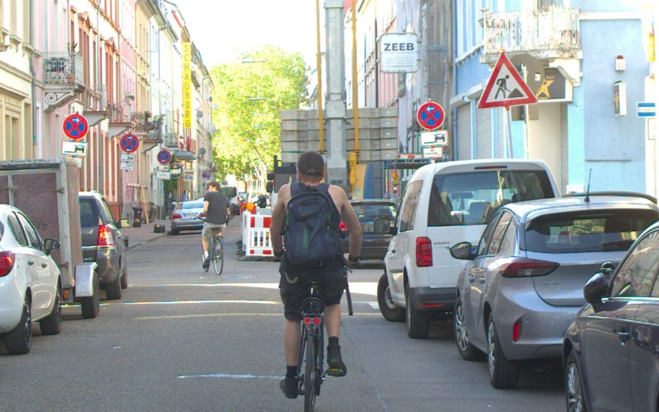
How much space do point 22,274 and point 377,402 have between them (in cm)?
490

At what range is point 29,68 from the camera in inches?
1786

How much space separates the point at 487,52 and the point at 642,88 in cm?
960

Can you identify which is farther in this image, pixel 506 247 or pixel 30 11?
pixel 30 11

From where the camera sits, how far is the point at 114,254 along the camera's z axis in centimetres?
2583

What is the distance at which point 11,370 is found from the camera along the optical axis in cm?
1559

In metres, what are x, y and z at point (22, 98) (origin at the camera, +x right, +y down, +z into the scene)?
(-7.62, -2.67, 44.65)

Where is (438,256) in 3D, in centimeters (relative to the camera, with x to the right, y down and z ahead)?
(111, 51, 1841)

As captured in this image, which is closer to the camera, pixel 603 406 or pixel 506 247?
pixel 603 406

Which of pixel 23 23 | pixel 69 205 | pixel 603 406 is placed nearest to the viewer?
pixel 603 406

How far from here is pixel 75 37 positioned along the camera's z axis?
56428mm

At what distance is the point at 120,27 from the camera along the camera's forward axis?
72607mm

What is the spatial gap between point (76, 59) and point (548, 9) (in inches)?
693

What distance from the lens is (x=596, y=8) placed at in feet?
127

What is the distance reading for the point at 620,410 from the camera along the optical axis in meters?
9.53

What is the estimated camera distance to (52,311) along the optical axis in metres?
18.2

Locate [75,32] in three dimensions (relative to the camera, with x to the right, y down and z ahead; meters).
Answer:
(-8.00, -5.43, 56.64)

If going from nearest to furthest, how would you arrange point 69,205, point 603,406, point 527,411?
point 603,406 < point 527,411 < point 69,205

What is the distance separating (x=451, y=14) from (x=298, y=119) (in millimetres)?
10693

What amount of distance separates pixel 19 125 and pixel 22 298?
27.5 m

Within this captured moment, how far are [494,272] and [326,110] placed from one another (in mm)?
34800

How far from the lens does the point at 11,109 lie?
42977 millimetres

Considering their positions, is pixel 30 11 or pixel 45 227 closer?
pixel 45 227
